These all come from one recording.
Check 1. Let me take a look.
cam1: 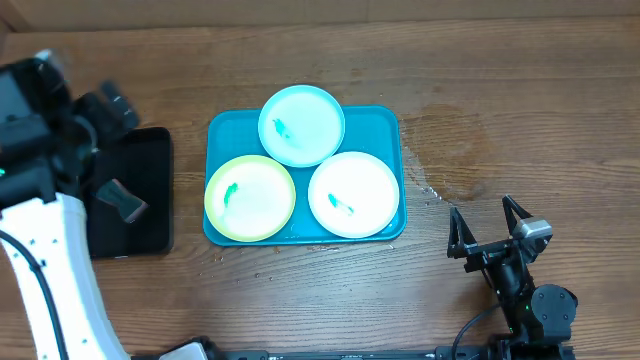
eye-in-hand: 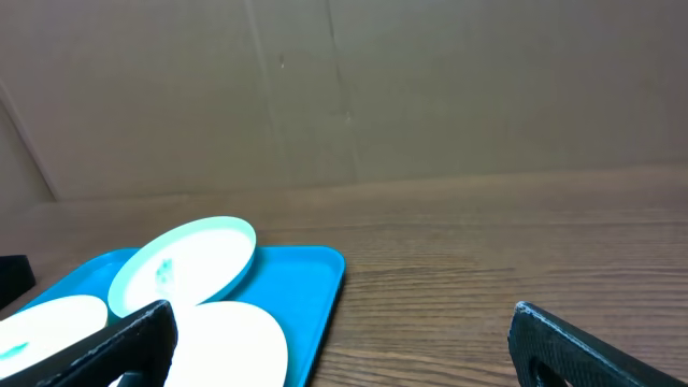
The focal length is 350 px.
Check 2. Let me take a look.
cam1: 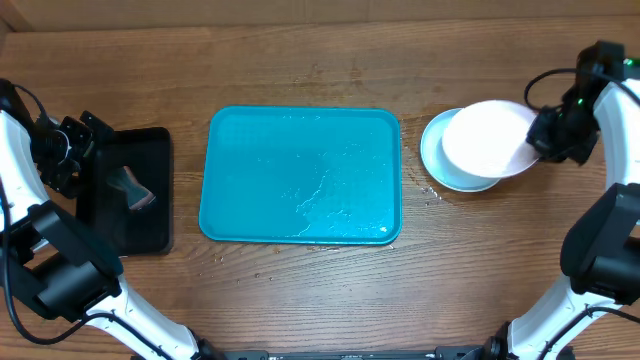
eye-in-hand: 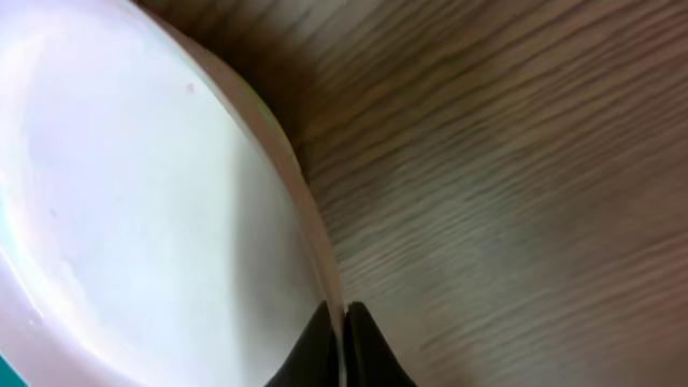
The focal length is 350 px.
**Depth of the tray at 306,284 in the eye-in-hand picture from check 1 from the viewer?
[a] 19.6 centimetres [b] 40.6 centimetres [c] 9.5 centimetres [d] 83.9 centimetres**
b

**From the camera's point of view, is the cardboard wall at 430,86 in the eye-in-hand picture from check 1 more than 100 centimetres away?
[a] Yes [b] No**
b

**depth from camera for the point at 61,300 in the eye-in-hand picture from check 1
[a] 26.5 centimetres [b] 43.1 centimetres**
b

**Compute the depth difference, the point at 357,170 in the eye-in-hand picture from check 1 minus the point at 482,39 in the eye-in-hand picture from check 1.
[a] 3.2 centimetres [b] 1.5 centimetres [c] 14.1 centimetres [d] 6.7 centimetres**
c

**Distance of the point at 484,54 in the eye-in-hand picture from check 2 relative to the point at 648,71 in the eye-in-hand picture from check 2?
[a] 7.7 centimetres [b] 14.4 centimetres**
a

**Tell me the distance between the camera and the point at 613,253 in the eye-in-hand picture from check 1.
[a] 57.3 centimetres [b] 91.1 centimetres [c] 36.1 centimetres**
c

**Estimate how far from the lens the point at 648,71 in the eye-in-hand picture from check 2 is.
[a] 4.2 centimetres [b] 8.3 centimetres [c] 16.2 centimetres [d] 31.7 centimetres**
c

